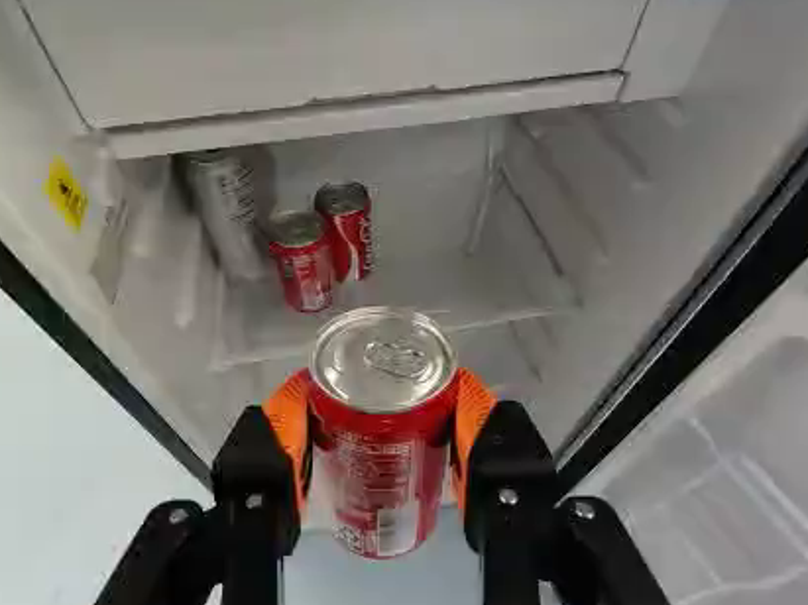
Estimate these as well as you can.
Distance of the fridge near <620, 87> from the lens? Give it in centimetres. The camera sees the fridge near <620, 87> at a depth of 32 cm.
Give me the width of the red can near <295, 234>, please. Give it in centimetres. The estimated width of the red can near <295, 234> is 5 cm.
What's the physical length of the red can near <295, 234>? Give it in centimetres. From one end to the other, the red can near <295, 234> is roughly 10 cm.
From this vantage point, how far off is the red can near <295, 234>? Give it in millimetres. The range from the camera to the red can near <295, 234> is 439 mm.
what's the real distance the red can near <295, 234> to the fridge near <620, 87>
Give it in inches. distance from the red can near <295, 234> to the fridge near <620, 87> is roughly 11 in
